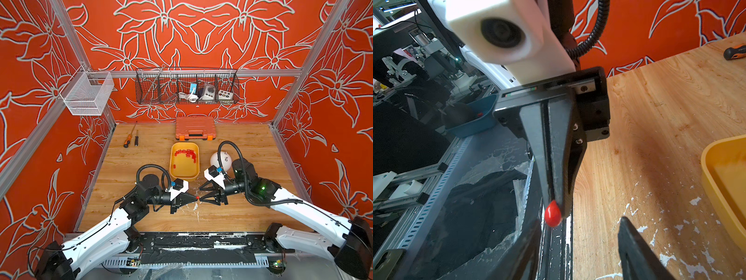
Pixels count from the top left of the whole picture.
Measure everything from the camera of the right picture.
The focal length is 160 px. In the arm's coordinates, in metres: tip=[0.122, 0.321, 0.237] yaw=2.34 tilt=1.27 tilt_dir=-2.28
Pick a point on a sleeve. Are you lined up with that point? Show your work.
Sleeve: at (552, 216)
Spot straight below the gripper: (621, 276)
Error right in the image ≈ -0.016 m
Error up in the image ≈ 0.004 m
Image right, in the arm's axes = (cos(yaw), sin(yaw)) = (cos(2.34), sin(2.34)) = (-0.696, 0.718)
Image up, in the arm's axes = (-sin(yaw), cos(yaw)) = (-0.718, -0.696)
Move = error right × image right + error up × image up = -0.016 × (-0.696, 0.718) + 0.004 × (-0.718, -0.696) = (0.008, -0.014) m
New position = tip + move = (0.122, 0.321) + (0.008, -0.014) = (0.130, 0.307) m
Distance to move = √(0.008² + (-0.014)²) = 0.016 m
Lined up (within 0.02 m)? 0.016 < 0.02, so yes
